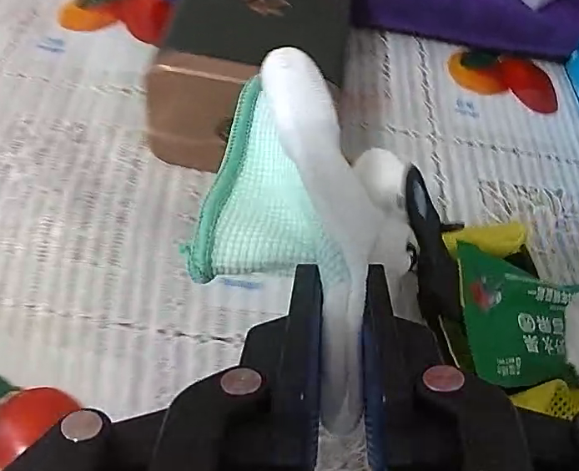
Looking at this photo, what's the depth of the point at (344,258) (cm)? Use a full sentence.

Seen from the camera, the point at (344,258) lies at a depth of 12.0 centimetres.

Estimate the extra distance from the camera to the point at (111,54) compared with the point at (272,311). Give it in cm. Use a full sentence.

The additional distance from the camera to the point at (111,54), beyond the point at (272,311), is 4.9 centimetres.

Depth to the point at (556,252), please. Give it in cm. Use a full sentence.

The depth of the point at (556,252) is 24.9 centimetres.

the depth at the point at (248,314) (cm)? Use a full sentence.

As far as I can tell, the point at (248,314) is 20.9 centimetres from the camera.

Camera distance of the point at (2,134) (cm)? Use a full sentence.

From the viewpoint of this photo, the point at (2,134) is 22.6 centimetres away.

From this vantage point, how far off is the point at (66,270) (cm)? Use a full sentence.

The depth of the point at (66,270) is 20.3 centimetres.

